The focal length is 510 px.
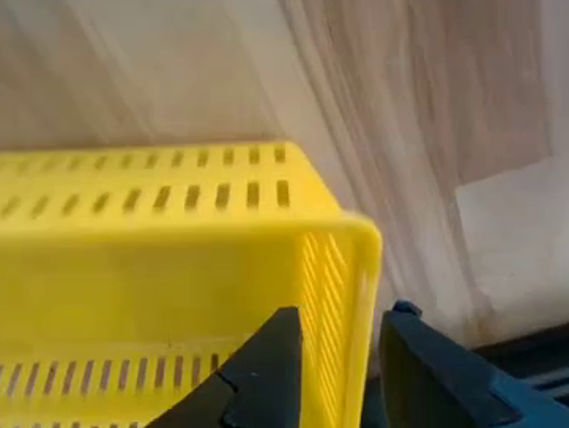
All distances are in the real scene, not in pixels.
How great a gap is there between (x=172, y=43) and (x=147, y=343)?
0.387 ft

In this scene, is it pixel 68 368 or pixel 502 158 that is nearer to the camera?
pixel 502 158

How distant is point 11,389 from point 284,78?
151 mm

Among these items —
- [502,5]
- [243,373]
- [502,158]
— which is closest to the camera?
[243,373]

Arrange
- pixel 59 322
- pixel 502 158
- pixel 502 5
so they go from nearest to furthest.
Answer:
pixel 502 5
pixel 502 158
pixel 59 322

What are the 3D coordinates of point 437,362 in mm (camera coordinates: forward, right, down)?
(77, 23, 23)

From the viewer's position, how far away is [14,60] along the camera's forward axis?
14.0 cm

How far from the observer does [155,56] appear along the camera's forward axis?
141 mm

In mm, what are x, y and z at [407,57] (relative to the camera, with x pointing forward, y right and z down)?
(144, 34, -43)

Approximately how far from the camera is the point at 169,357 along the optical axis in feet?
0.655

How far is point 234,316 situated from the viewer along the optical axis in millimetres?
196

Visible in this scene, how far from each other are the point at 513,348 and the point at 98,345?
0.173 meters

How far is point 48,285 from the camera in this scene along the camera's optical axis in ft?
0.595

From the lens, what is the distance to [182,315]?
194 millimetres

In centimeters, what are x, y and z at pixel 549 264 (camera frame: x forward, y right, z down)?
(19.2, 10.1, 1.9)

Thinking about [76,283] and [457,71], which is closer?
[457,71]

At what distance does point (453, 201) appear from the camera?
173 mm

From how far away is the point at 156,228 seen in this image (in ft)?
0.349

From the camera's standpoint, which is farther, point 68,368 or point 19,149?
point 68,368

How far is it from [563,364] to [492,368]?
0.532 ft

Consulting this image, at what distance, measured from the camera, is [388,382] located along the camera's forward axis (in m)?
0.094

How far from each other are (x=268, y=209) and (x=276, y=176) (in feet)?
0.069
